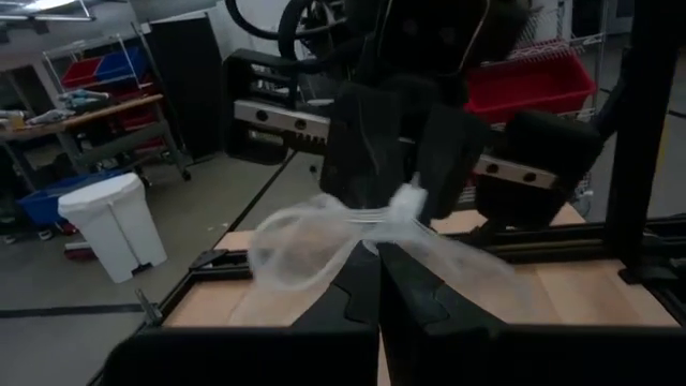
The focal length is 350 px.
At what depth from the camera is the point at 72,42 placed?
4.36 m

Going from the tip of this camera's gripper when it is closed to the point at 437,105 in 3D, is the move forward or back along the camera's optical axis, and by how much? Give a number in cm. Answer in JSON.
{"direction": "forward", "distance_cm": 5.1}

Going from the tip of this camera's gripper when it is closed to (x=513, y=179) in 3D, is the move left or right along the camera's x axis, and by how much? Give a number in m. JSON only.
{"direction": "right", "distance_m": 0.081}

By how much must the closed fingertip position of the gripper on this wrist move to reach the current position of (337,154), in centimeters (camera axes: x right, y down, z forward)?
(-1.4, -3.9, 6.2)

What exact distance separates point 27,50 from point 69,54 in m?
0.54

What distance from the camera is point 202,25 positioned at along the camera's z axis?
411.0cm

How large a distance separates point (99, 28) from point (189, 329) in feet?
19.29

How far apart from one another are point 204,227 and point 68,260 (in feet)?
3.41

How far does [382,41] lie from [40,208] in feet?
10.09

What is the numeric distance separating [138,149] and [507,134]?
14.031 ft

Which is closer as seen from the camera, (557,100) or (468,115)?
(468,115)

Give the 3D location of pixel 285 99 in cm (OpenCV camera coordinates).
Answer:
(-3.2, -5.2, 18.5)

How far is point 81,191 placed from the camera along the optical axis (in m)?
2.08

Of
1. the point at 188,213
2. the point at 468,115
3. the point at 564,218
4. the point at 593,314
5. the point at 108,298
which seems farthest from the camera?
the point at 188,213

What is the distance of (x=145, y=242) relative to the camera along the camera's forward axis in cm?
225.7

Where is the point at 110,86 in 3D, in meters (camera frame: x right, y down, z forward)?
(-2.756, -1.289, 4.038)

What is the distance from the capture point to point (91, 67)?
13.290 ft

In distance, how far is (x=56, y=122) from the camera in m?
2.64

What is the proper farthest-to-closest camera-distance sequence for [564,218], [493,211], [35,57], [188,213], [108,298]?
[35,57] → [188,213] → [108,298] → [564,218] → [493,211]

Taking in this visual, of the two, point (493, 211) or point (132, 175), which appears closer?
point (493, 211)

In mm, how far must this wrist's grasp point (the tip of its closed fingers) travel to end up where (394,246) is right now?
12

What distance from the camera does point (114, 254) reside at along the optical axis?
2160 millimetres

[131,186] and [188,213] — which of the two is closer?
[131,186]

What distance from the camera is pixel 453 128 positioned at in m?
0.16

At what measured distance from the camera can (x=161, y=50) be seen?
3937mm

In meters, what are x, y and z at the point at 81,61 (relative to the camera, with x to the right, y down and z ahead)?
(-3.126, -1.594, 4.073)

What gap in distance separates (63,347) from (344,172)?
2255 millimetres
